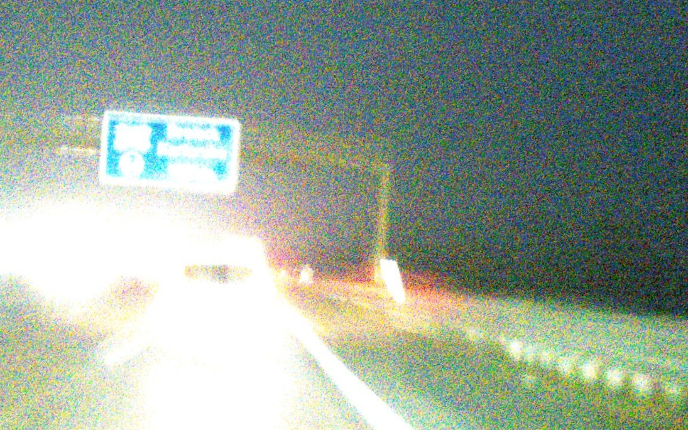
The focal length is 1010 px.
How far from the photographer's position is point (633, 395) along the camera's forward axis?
12723mm

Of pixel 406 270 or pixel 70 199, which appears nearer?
pixel 406 270

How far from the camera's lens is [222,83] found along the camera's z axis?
4557 centimetres

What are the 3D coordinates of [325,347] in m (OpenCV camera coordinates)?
(-0.38, 2.53, 20.25)

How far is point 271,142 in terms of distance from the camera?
4647 cm

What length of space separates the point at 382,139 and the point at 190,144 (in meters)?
8.76

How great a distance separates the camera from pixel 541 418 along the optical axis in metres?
10.9

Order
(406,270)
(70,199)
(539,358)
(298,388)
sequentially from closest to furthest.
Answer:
(298,388) < (539,358) < (406,270) < (70,199)

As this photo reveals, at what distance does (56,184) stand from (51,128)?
2.64 meters

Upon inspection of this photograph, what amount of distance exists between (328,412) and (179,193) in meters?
35.3

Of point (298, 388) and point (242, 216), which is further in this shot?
point (242, 216)

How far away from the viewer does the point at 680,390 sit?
474 inches

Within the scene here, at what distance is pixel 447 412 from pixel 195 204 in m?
35.4

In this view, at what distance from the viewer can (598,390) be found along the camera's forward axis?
13.8 metres

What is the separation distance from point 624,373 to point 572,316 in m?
1.12

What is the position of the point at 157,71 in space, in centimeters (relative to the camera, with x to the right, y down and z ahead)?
(-838, -613, 4540)

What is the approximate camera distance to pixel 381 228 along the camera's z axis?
153 ft

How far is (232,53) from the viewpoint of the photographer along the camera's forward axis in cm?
4557

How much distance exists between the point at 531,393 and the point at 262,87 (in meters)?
34.1

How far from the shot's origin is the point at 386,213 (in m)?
46.5

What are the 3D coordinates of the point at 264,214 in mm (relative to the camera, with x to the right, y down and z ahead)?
(-3656, -44, 46273)

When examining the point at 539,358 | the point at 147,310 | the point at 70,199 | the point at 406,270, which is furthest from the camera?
the point at 70,199
